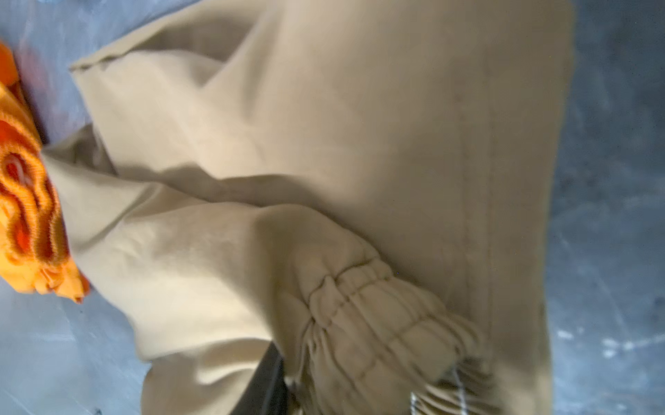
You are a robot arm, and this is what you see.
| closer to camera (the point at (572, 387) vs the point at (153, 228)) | the point at (572, 387) |
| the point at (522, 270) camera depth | 3 in |
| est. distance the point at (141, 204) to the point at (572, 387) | 8 in |
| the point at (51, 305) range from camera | 19 in |
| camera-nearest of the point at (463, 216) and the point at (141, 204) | the point at (463, 216) |
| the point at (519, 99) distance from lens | 3 in |
